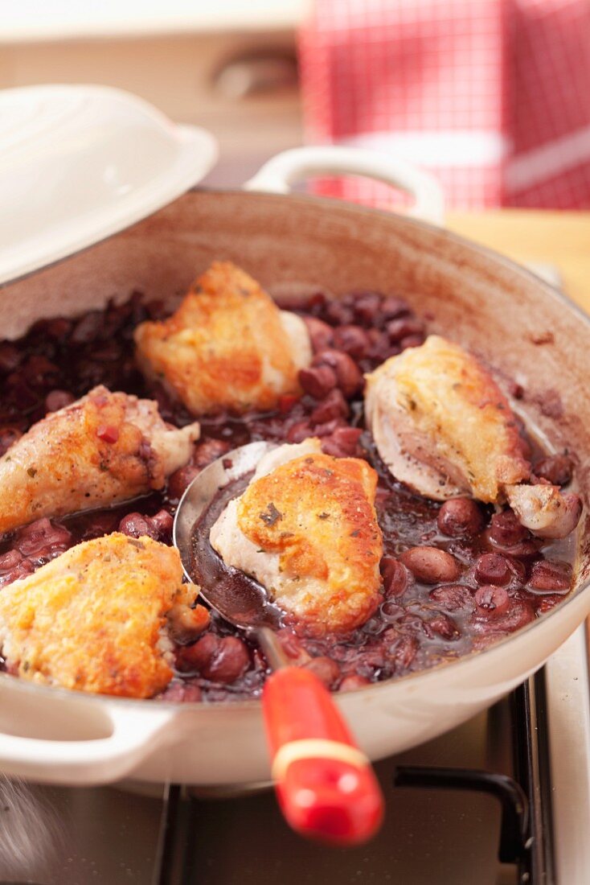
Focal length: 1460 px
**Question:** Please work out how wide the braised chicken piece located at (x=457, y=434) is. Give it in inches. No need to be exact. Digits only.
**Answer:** 3

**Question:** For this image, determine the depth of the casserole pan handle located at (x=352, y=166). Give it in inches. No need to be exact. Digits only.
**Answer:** 38

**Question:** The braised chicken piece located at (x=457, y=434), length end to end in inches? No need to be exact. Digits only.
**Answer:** 5

